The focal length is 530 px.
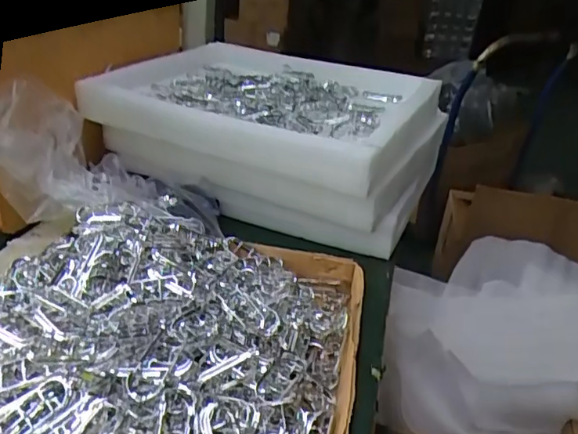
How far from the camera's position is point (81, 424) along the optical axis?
28.4 centimetres

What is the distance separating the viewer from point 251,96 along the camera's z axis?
639mm

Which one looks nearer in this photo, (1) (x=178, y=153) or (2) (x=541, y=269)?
(1) (x=178, y=153)

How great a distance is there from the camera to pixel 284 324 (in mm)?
413

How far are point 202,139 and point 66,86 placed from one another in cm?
17.8

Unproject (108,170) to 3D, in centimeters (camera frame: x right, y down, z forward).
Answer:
(-20.2, -5.2, 59.8)

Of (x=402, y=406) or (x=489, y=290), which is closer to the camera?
(x=402, y=406)

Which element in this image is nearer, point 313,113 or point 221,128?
point 221,128

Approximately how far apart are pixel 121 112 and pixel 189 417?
0.372 metres

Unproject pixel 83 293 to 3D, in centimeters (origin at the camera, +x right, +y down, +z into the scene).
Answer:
(-14.4, 5.3, 37.3)

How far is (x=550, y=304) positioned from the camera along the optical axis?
3.413 ft

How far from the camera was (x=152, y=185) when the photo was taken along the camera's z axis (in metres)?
0.599

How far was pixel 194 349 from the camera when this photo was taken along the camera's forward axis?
354 millimetres

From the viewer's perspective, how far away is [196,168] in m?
0.595

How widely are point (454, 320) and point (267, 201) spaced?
59.8 cm

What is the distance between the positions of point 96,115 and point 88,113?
1.2 centimetres

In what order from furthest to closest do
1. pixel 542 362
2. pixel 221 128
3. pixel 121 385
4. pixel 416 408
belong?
pixel 542 362, pixel 416 408, pixel 221 128, pixel 121 385

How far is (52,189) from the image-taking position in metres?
0.517

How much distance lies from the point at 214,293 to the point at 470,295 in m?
0.807

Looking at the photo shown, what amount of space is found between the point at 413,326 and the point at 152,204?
2.089 feet

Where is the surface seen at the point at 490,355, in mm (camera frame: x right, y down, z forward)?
(363, 249, 960)

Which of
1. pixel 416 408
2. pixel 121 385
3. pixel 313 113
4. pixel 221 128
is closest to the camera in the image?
pixel 121 385

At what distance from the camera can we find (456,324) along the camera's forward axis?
3.326 ft
